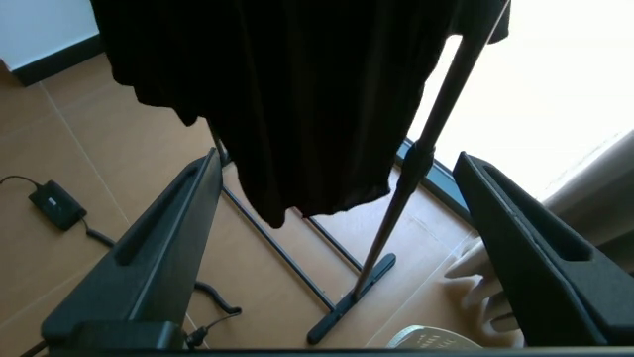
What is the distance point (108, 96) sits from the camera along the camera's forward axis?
153.2 centimetres

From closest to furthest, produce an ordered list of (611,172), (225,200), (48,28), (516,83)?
(611,172) → (516,83) → (225,200) → (48,28)

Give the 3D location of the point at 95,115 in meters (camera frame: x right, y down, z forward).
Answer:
(-1.029, -0.299, 1.467)

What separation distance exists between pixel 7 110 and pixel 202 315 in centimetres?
140.6

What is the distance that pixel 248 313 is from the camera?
3.359 ft

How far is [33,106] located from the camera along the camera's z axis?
1.489m

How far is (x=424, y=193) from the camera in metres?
1.254

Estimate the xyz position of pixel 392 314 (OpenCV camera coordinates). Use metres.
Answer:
(0.250, 0.440, 1.031)

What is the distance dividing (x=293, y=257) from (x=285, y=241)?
2.58 inches

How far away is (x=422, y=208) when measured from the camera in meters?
1.218

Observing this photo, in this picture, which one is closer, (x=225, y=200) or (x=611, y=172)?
(x=611, y=172)

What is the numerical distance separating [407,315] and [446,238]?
0.318 m

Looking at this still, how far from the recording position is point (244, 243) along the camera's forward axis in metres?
1.141

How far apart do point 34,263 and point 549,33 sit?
177.1cm

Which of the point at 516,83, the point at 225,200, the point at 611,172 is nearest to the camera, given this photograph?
the point at 611,172

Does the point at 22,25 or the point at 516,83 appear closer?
the point at 516,83

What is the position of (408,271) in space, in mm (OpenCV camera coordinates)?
(322, 317, 1099)

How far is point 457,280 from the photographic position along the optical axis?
108.7 centimetres

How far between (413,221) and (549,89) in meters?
0.590

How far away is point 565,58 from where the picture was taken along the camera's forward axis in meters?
0.818

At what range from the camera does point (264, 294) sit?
1054 mm

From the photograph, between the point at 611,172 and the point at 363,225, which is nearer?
the point at 611,172

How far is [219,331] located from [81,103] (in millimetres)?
1282
